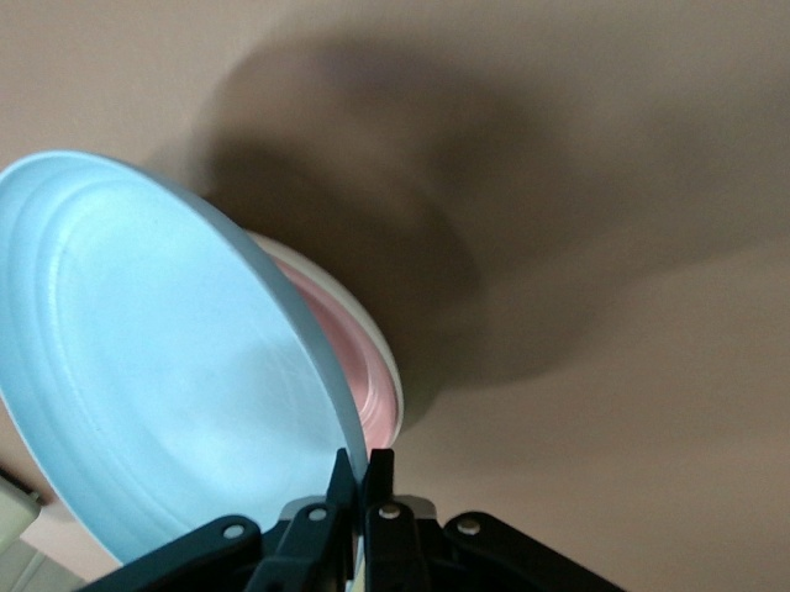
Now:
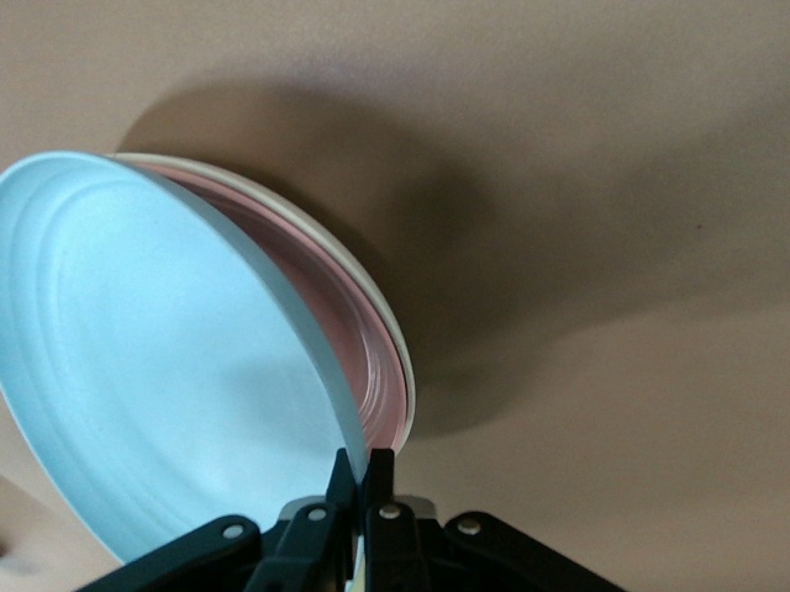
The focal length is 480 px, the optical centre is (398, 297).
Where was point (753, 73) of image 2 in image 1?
[628, 209]
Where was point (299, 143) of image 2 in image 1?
[320, 217]
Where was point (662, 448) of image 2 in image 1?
[585, 448]
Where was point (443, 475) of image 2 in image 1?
[423, 457]
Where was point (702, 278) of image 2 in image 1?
[606, 333]
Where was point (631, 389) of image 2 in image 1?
[561, 404]
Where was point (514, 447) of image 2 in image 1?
[476, 440]
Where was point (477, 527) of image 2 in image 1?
on the gripper
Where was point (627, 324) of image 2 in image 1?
[556, 360]
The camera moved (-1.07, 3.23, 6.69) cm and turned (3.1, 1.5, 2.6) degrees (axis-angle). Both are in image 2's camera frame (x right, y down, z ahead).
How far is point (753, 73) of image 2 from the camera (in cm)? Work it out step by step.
In image 1: (628, 209)
Lens distortion: small
With the camera's turn undone = (628, 209) rotated by (-3.1, -1.5, -2.6) degrees = (607, 227)
Shift in y = 227 - 73 = 154 px
Pixels from centre = 227 - 297 = -70 px
Depth = (focal length * move down - pixels from centre * move ahead) / shift = (480 * 3.23 - (-70) * 6.69) / 154 = (1550.4 - (-468.3)) / 154 = 2018.7 / 154 = 13.1 cm
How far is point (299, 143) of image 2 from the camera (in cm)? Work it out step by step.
In image 1: (320, 217)
Lens distortion: small
With the camera's turn undone = (320, 217) rotated by (-3.1, -1.5, -2.6) degrees = (305, 247)
Shift in y = 247 - 143 = 104 px
Pixels from centre = 247 - 297 = -50 px
Depth = (focal length * move down - pixels from centre * move ahead) / shift = (480 * 3.23 - (-50) * 6.69) / 104 = (1550.4 - (-334.5)) / 104 = 1884.9 / 104 = 18.1 cm
